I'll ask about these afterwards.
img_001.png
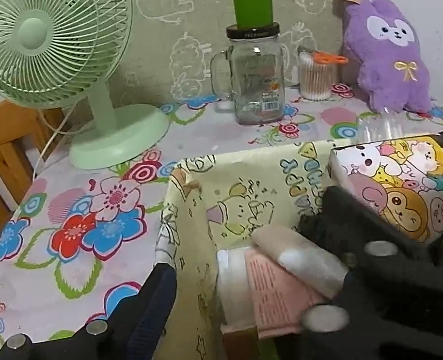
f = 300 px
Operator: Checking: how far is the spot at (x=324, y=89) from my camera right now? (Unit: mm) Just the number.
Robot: 462
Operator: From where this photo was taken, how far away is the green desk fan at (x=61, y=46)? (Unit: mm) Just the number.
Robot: 264
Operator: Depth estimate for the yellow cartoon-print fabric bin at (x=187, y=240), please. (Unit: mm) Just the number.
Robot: 171
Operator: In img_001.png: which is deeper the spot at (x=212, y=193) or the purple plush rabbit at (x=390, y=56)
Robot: purple plush rabbit at (x=390, y=56)
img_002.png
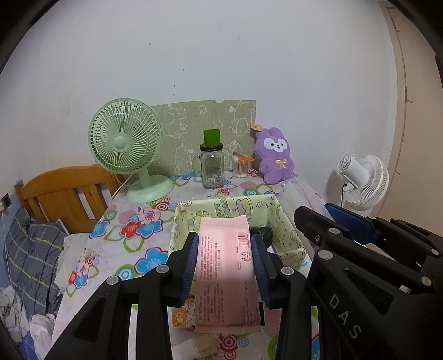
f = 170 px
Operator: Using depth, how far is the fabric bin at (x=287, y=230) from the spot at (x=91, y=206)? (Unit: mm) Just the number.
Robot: 836
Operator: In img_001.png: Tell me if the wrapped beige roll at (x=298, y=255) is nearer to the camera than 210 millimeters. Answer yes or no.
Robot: yes
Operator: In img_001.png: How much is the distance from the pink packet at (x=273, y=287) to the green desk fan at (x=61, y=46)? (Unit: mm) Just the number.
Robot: 307
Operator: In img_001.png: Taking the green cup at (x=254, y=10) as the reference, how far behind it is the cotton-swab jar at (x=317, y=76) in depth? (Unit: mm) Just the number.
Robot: 105
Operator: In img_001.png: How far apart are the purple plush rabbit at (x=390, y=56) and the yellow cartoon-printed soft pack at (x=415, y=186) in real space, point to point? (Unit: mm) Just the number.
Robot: 386
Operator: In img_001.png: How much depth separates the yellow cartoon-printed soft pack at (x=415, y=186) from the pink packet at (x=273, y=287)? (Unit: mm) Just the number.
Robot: 62
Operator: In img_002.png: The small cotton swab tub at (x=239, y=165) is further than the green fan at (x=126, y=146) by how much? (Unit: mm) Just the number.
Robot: 239
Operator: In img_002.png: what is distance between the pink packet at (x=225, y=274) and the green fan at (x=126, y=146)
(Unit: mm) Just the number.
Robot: 401
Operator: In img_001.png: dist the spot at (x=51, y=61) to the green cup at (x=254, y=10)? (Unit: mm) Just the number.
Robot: 253
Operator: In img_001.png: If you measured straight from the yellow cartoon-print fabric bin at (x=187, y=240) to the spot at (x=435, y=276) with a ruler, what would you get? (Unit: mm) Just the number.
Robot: 139
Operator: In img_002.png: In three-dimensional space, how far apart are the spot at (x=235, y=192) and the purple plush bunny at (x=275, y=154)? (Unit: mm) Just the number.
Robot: 194
